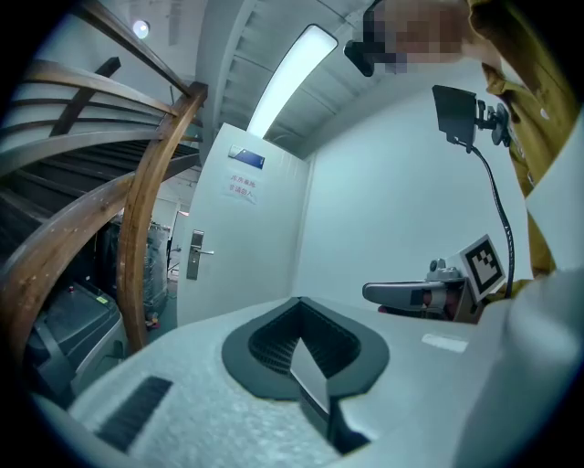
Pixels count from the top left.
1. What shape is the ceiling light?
It's a long, narrow strip with rounded corners.
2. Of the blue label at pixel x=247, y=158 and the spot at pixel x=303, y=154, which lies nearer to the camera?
the blue label at pixel x=247, y=158
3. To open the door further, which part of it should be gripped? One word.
Handle
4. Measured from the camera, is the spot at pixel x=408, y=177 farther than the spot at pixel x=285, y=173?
no
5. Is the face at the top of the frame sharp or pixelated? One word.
Pixelated
